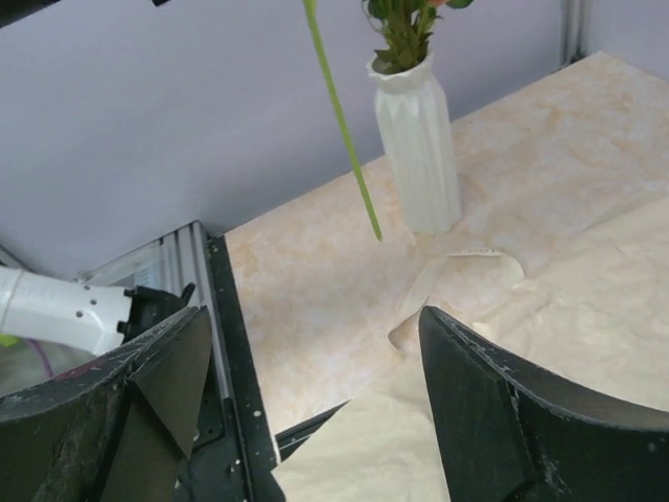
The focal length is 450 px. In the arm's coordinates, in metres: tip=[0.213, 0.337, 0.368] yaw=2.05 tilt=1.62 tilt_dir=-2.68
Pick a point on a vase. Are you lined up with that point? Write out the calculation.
Vase: pixel (410, 96)
Going straight down, the gripper lands: below the picture
Offset right in the picture ≈ 0.061 m
Offset up in the picture ≈ 0.350 m
Picture right, in the arm's axes = (cos(yaw), sin(yaw)) = (cos(2.05), sin(2.05)) = (-0.461, 0.887)
Picture up, in the arm's axes = (-sin(yaw), cos(yaw)) = (-0.887, -0.461)
Move = offset right × picture right + offset up × picture up = 0.061 × (-0.461, 0.887) + 0.350 × (-0.887, -0.461) = (-0.339, -0.107) m
Target = tip + move = (0.213, 0.337) + (-0.339, -0.107) = (-0.126, 0.230) m
Length of the move = √((-0.339)² + (-0.107)²) = 0.355 m
Lined up (within 0.02 m)? 0.355 ≥ 0.02, so no
